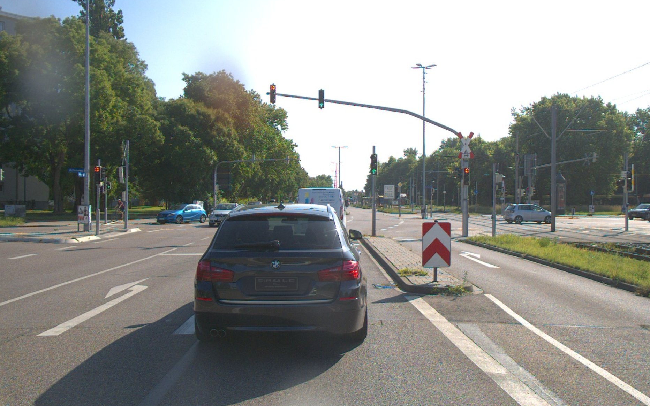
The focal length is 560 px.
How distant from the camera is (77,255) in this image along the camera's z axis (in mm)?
17088

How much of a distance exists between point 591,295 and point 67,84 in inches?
1802

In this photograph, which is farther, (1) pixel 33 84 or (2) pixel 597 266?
(1) pixel 33 84

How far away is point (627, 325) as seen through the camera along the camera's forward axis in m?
7.41

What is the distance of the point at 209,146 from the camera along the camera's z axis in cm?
5709

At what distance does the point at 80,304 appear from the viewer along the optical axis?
338 inches

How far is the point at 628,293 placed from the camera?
32.9 feet

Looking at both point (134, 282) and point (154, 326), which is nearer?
point (154, 326)

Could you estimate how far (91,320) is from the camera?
735 centimetres

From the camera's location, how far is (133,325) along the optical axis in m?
7.13

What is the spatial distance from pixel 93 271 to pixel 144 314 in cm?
573

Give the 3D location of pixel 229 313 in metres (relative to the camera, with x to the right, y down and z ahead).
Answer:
(-0.89, 0.98, 5.26)

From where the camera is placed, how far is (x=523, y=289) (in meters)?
9.91

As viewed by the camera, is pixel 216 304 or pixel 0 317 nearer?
pixel 216 304

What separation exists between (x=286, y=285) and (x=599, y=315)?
5.07 m

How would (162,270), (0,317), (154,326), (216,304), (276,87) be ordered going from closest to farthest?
(216,304), (154,326), (0,317), (162,270), (276,87)

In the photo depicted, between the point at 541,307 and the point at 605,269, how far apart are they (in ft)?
15.5

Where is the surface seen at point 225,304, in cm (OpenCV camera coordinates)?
(-93, 90, 525)

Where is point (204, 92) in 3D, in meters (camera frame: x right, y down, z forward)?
(-13.58, -11.88, 63.69)

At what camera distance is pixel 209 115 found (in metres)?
58.1

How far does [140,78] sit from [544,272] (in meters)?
48.3

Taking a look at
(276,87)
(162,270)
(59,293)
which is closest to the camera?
(59,293)

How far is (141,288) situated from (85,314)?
2.32 metres
